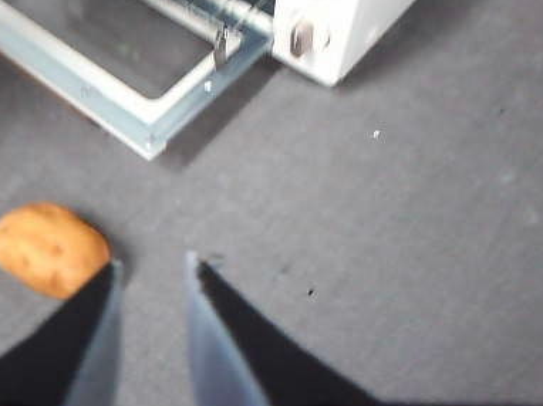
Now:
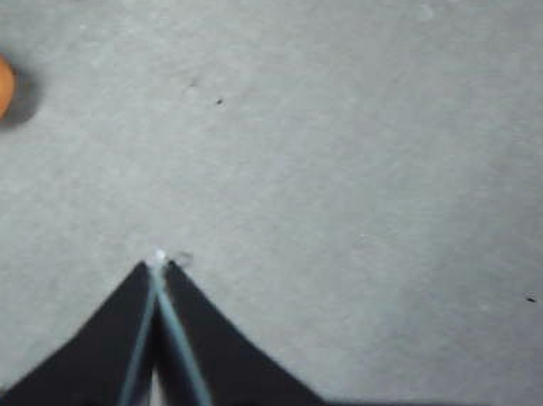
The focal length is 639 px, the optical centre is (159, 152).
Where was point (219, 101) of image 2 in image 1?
[310, 291]
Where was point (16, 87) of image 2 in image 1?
[110, 257]
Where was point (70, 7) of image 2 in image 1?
[168, 180]
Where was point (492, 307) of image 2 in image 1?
out of view
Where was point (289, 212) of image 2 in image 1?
out of view
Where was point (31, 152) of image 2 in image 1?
hidden
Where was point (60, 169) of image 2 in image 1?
[146, 349]
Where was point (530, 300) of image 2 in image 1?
out of view
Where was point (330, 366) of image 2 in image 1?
out of view
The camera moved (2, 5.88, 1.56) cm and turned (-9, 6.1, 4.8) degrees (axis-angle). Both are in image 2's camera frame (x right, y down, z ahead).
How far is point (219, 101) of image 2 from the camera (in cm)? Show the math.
Match in image 1: (310, 291)
Lens distortion: small
With the camera's turn undone = (310, 291) rotated by (9, -6.1, -4.8) degrees = (244, 177)
Parallax in y = 177 - 101 = 76 px
Pixels from centre = 177 - 152 = 25 px
Depth = (focal length * move down - pixels from centre * move ahead) / parallax = (639 * 5.88 - 25 * 1.56) / 76 = (3757.32 - 39) / 76 = 3718.32 / 76 = 48.9 cm
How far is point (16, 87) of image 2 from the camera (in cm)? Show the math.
Match in image 1: (110, 257)
Lens distortion: small
With the camera's turn undone = (110, 257) rotated by (9, -6.1, -4.8) degrees = (47, 163)
Parallax in y = 163 - 87 = 76 px
Pixels from centre = 163 - 152 = 11 px
Depth = (focal length * move down - pixels from centre * move ahead) / parallax = (639 * 5.88 - 11 * 1.56) / 76 = (3757.32 - 17.16) / 76 = 3740.16 / 76 = 49.2 cm
